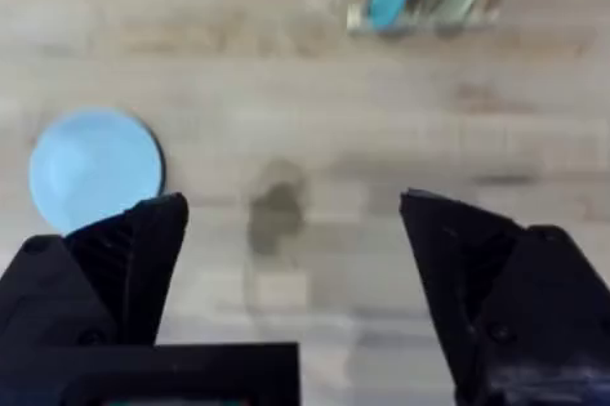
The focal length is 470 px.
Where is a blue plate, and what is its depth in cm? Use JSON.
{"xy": [94, 170], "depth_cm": 40.7}
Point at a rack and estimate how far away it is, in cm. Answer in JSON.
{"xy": [421, 22], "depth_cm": 39.8}
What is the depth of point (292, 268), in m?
0.401
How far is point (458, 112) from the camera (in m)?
0.404
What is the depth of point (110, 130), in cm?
40.8
